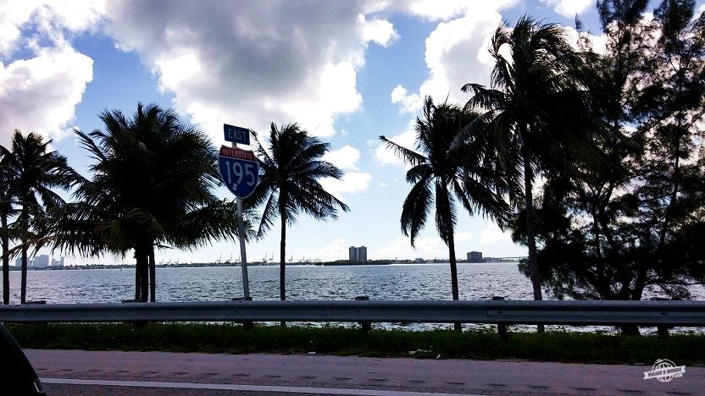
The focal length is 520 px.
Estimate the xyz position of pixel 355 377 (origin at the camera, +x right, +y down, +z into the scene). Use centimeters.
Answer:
(3, 198, 567)

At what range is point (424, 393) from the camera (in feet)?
16.2

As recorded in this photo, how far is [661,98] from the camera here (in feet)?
74.6

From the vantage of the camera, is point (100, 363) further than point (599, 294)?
No

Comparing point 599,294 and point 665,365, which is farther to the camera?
point 599,294

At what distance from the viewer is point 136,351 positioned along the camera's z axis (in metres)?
7.82

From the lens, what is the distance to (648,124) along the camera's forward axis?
23125 mm

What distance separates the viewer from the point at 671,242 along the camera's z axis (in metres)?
22.5

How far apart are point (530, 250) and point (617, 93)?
27.1 ft

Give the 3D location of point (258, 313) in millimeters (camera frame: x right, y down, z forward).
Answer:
(-1489, 1823, 8148)

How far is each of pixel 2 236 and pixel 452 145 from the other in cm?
1355

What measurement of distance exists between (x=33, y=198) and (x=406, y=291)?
3465cm

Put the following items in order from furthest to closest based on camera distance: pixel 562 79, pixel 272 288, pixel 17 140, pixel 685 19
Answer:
pixel 272 288
pixel 17 140
pixel 685 19
pixel 562 79

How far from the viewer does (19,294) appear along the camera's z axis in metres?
76.8

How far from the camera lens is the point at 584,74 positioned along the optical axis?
18.3m

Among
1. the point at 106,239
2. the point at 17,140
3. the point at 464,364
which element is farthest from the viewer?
the point at 17,140

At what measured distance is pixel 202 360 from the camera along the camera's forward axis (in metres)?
6.95

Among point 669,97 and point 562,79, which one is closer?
point 562,79

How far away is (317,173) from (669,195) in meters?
15.9

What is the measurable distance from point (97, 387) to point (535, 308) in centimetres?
543

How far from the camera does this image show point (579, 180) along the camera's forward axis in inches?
906

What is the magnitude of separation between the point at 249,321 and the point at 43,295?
61789 mm

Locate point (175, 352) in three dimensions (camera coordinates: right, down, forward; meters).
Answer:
(-2.61, 2.29, 7.64)
